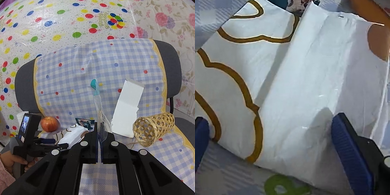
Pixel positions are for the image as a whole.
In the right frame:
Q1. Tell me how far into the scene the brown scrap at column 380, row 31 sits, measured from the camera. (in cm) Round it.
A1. 15 centimeters

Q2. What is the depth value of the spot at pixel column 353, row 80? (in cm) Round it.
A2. 13 centimeters

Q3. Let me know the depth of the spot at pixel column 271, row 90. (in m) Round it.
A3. 0.13 meters

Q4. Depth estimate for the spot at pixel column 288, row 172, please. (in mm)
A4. 110 millimeters

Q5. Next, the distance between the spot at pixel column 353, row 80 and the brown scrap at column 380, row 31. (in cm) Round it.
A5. 5 centimeters

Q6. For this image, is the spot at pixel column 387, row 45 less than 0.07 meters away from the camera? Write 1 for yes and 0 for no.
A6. 0

